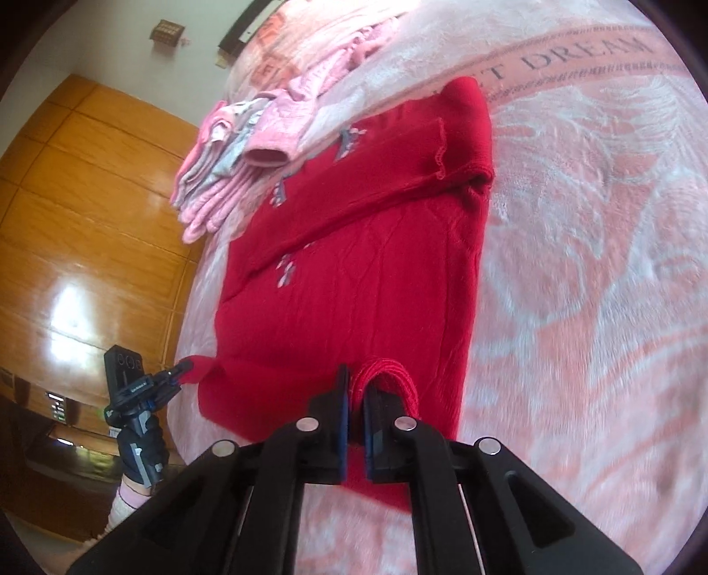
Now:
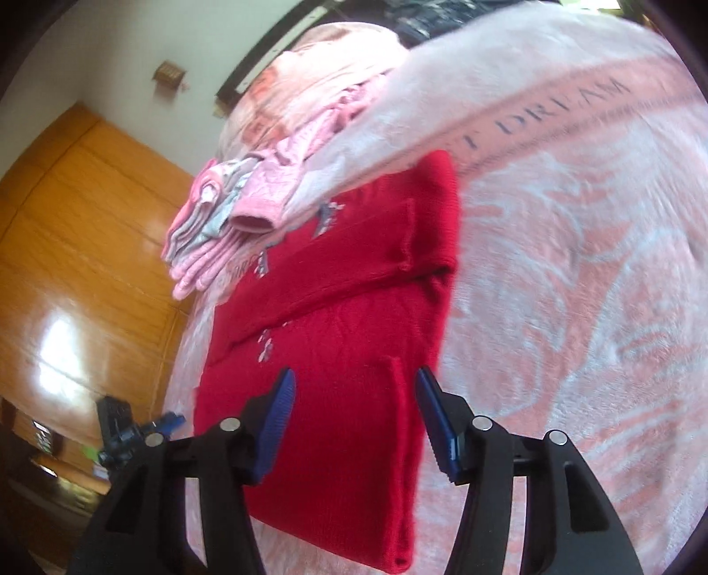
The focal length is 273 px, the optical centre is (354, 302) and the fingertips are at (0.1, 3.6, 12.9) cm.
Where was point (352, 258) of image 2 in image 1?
[380, 174]
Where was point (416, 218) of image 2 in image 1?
[446, 134]
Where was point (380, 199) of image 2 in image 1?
[406, 121]
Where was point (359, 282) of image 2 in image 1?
[390, 193]
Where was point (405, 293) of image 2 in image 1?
[440, 203]
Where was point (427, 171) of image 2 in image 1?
[455, 94]
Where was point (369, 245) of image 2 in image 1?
[398, 160]
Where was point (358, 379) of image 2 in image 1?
[391, 292]
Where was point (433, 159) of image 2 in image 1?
[460, 83]
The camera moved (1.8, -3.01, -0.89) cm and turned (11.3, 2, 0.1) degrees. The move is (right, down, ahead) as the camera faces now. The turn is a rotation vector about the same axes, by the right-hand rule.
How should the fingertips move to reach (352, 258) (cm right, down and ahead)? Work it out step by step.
Same point in image 1: (380, 174)
Lens distortion: too large to triangulate
Depth ≈ 27.3 cm
Right of the camera = (x − centre x) × depth / focal length = (352 − 354) × 27.3 / 273 = -0.2 cm
Down from the camera = (y − centre y) × depth / focal length = (258 − 302) × 27.3 / 273 = -4.4 cm
Offset = (right, down, depth) − fingertips = (-0.2, -4.4, 27.3) − (0.1, 3.6, 12.9) = (-0.3, -8.0, 14.4) cm
Is that point where the fingertips would close? no
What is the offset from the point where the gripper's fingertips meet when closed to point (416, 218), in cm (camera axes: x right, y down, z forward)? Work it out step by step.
Same point in image 1: (446, 134)
Lens distortion: too large to triangulate
Depth ≈ 23.2 cm
Right of the camera ≈ 5.5 cm
Down from the camera ≈ -7.5 cm
Offset = (right, down, depth) − fingertips = (5.5, -7.5, 23.2) − (0.1, 3.6, 12.9) = (5.4, -11.1, 10.3) cm
Is that point where the fingertips would close? no
